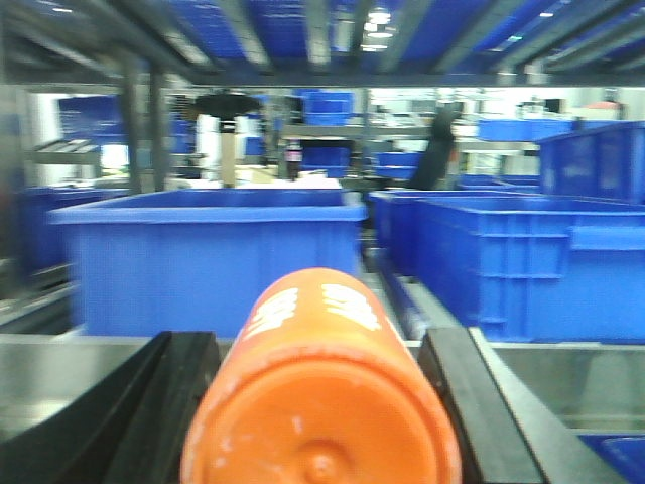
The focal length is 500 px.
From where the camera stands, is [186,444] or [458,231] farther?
[458,231]

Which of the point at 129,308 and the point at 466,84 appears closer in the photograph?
the point at 129,308

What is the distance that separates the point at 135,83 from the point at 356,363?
1098mm

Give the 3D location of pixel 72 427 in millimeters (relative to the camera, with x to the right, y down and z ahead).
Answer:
(-37, 32, 78)

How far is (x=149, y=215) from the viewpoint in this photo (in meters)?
0.547

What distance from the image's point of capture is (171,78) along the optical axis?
1100 millimetres

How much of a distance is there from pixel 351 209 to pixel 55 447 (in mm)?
505

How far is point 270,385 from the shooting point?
77 mm

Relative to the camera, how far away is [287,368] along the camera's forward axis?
0.255 ft

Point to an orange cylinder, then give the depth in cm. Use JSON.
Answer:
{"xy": [323, 402], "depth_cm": 7.7}

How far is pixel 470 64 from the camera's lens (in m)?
1.227

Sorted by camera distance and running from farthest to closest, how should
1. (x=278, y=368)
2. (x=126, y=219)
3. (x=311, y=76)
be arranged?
1. (x=311, y=76)
2. (x=126, y=219)
3. (x=278, y=368)

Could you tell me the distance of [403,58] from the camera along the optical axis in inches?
47.90

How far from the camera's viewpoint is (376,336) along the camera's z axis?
0.091 metres

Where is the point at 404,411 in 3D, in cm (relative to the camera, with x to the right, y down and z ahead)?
(1.4, 3.0, 7.7)

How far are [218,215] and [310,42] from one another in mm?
597

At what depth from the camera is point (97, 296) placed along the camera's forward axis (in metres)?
0.598

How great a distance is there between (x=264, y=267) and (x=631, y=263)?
0.426 meters
